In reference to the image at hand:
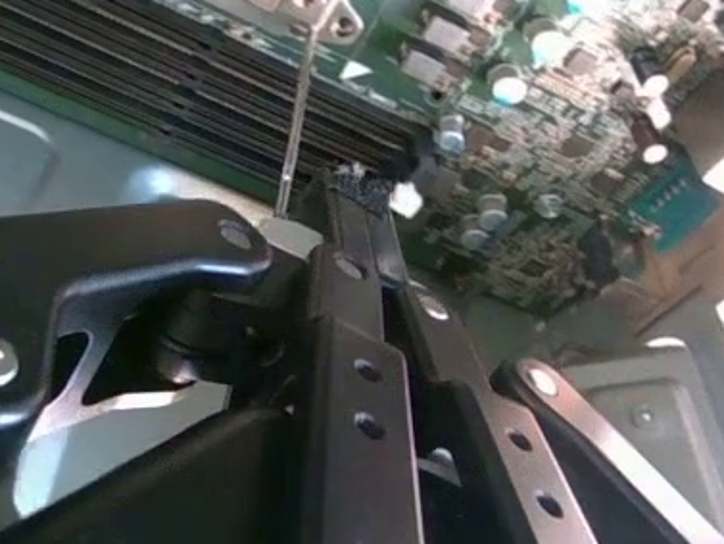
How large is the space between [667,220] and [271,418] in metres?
0.176

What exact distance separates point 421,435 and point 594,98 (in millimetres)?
137

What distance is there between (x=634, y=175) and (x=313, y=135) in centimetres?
9.3

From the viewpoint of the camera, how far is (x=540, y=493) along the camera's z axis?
0.087 m

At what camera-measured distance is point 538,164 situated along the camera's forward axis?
0.738 ft

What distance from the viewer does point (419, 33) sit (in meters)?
0.191

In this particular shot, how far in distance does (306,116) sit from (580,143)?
77 mm

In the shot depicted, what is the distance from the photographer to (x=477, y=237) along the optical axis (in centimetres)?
23.5

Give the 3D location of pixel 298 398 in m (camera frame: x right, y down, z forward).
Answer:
(-0.008, 0.015, 0.089)

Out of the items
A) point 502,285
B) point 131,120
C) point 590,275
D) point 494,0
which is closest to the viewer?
point 494,0

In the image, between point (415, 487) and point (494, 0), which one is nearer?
point (415, 487)

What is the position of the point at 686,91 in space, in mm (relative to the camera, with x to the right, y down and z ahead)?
(85, -48, 208)

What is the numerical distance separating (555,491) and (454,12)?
0.133m

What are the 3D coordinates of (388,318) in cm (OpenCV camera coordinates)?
(0.4, 0.7, 12.4)

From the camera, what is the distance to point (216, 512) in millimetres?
72

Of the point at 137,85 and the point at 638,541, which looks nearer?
the point at 638,541

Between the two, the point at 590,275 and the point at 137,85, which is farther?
the point at 590,275

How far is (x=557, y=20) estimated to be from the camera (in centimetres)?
19.2

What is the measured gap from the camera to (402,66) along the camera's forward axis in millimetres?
195

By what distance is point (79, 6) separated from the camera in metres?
0.187

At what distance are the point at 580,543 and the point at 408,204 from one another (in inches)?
5.37

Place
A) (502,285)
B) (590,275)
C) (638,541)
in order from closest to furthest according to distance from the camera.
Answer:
1. (638,541)
2. (590,275)
3. (502,285)

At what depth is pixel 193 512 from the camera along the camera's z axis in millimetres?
71
